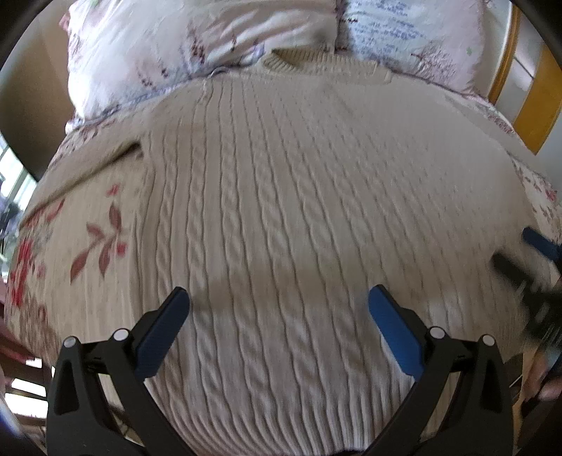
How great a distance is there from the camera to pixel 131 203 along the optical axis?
0.501 feet

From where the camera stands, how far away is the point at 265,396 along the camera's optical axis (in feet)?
0.275

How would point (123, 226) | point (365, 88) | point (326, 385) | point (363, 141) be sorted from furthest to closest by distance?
point (365, 88) → point (363, 141) → point (123, 226) → point (326, 385)

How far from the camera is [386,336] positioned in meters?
0.082

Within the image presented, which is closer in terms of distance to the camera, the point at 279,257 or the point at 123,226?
the point at 279,257

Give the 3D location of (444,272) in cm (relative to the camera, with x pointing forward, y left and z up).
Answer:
(10.8, -10.7, -2.8)

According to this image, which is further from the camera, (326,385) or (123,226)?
(123,226)

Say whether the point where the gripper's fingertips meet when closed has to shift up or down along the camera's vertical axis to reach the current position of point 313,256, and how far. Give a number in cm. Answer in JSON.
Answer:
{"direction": "up", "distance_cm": 1.9}

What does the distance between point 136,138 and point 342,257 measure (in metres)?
0.224

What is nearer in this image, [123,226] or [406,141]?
[123,226]

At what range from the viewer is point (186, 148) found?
172mm

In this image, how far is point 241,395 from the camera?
84mm

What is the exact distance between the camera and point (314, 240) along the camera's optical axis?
125mm

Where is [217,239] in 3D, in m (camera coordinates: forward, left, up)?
(0.127, 0.038, -0.006)

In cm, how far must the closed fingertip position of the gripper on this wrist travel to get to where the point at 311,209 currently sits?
5.2

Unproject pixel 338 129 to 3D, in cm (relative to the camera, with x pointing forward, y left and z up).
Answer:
(18.2, -5.5, 9.3)

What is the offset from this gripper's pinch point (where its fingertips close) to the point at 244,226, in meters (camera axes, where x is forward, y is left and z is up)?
(0.001, 0.021, 0.036)

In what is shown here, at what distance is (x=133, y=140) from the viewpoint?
177mm

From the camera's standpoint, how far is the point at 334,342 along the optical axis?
3.79 inches

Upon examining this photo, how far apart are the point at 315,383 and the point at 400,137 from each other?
21.9 centimetres

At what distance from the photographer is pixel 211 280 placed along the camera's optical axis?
0.116 metres

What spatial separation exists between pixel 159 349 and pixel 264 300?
0.059m

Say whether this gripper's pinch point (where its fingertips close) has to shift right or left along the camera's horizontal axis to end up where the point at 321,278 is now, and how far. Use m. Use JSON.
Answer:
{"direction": "right", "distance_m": 0.023}

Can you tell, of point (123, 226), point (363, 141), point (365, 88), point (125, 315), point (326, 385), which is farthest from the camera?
point (365, 88)

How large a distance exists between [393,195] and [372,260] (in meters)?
0.057

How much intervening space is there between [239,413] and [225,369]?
0.027 m

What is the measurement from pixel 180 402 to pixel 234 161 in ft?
0.560
